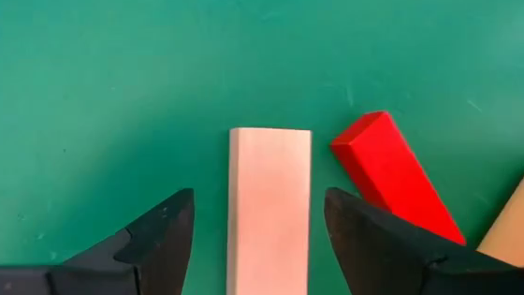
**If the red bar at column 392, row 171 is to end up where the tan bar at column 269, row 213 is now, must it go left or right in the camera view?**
left

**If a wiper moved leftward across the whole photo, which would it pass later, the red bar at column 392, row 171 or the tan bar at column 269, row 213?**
the tan bar

